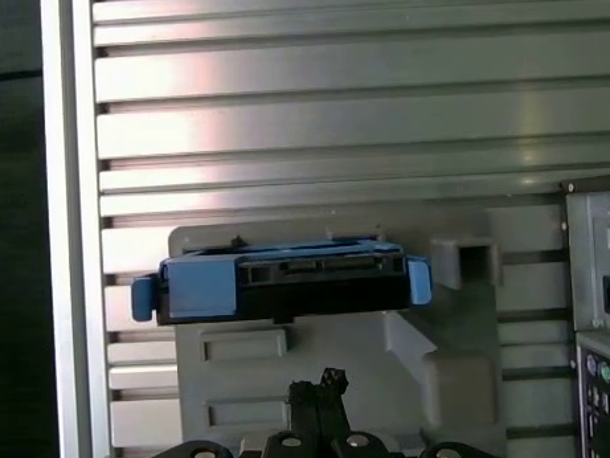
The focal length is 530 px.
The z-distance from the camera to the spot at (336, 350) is fourteen inches.
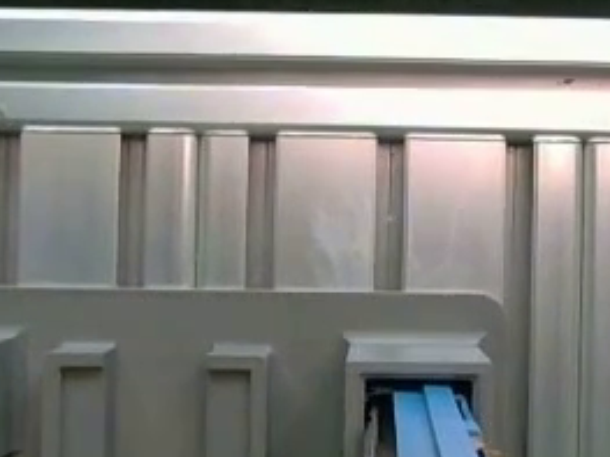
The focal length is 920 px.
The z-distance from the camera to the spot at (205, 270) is eleven inches.
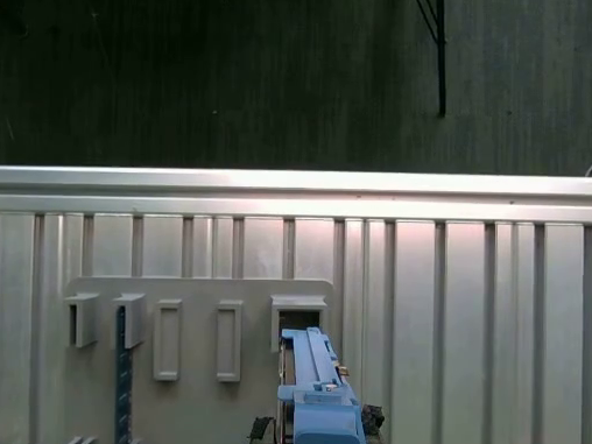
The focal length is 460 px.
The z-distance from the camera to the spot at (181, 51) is forty-eight inches.
